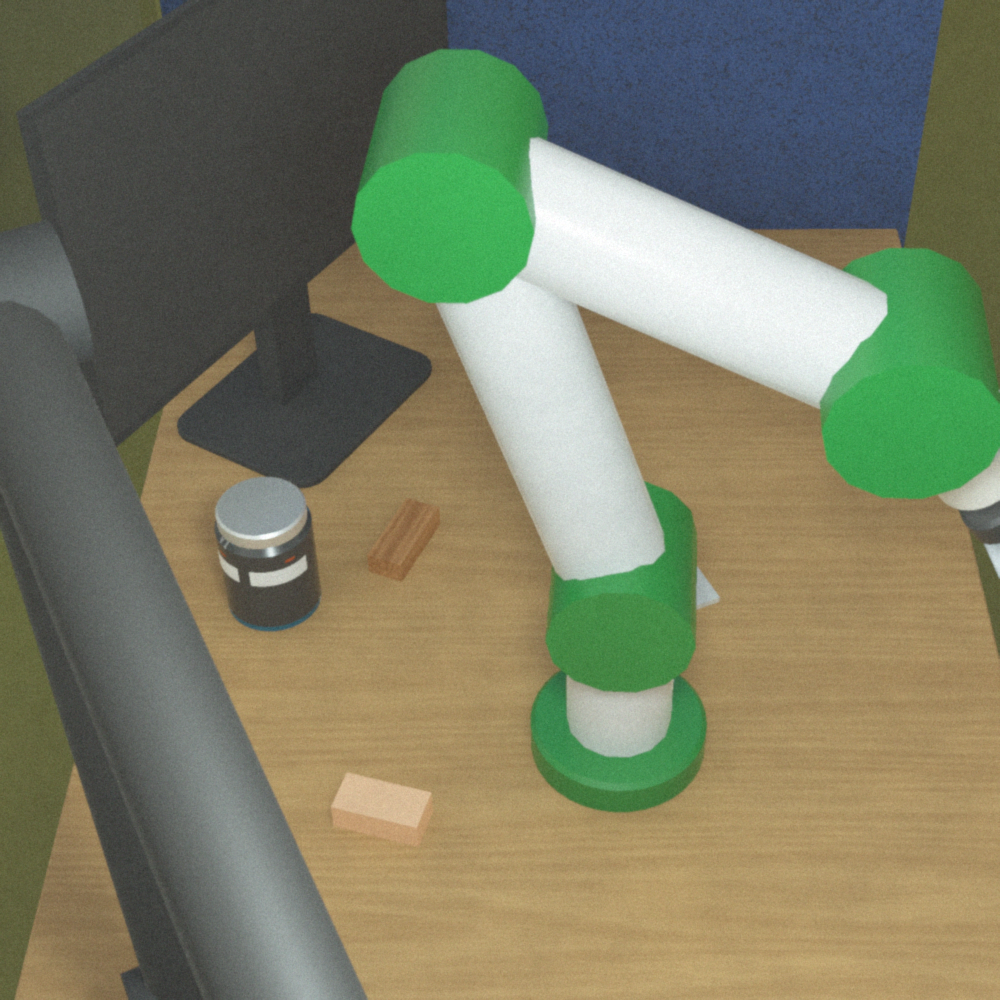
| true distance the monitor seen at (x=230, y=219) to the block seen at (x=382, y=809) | 0.52 meters |
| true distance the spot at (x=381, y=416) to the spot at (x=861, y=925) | 0.68 meters |
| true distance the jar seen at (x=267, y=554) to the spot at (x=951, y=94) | 2.82 meters |
